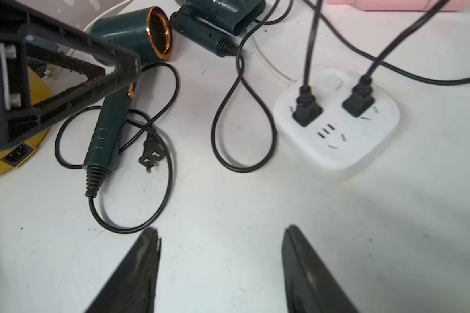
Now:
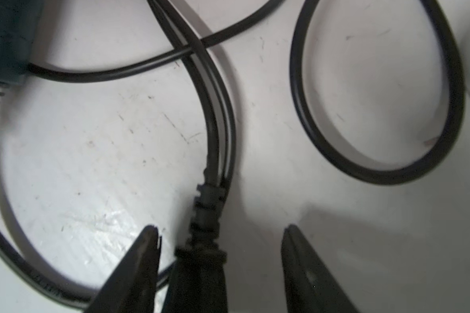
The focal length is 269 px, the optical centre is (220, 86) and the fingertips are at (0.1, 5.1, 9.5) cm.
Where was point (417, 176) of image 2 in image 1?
[259, 165]
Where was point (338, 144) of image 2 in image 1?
[233, 163]
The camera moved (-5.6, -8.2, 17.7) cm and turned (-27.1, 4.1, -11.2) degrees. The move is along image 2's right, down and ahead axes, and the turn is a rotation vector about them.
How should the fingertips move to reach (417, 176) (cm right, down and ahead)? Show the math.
Same point in image 1: (259, 165)
Lens distortion: small
With the camera's turn undone = (259, 165) rotated by (27.1, -4.1, 11.2) degrees = (235, 40)
Disparity in x = 235 - 417 = -182 px
Pixels from centre = 235 - 220 = 15 px
Depth = (focal length * move right - pixels from centre * move ahead) / disparity = (269 * (-5.6) - 15 * 17.7) / (-182) = (-1506.4 - 265.5) / (-182) = -1771.9 / (-182) = 9.7 cm
Right of the camera: about 7.1 cm
Down from the camera: about 3.1 cm
From the fingertips = (right, down, depth) - fingertips = (7.1, 3.1, 9.7) - (0.1, 5.1, 9.5) = (7.0, -2.0, 0.2) cm
Between the fingers? no
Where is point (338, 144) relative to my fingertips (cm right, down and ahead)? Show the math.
Same point in image 1: (233, 163)
Lens distortion: small
With the camera's turn undone = (233, 163) rotated by (27.1, -4.1, 11.2) degrees = (211, 33)
Disparity in x = 211 - 338 = -127 px
Pixels from centre = 211 - 220 = -9 px
Depth = (focal length * move right - pixels from centre * move ahead) / disparity = (269 * (-5.6) - (-9) * 17.7) / (-127) = (-1506.4 - (-159.3)) / (-127) = -1347.1 / (-127) = 10.6 cm
Right of the camera = (x - centre x) * depth / focal length = (338 - 220) * 10.6 / 269 = 4.6 cm
Down from the camera = (y - centre y) * depth / focal length = (144 - 86) * 10.6 / 269 = 2.3 cm
From the fingertips = (right, down, depth) - fingertips = (4.6, 2.3, 10.6) - (0.1, 5.1, 9.5) = (4.5, -2.8, 1.1) cm
Between the fingers? no
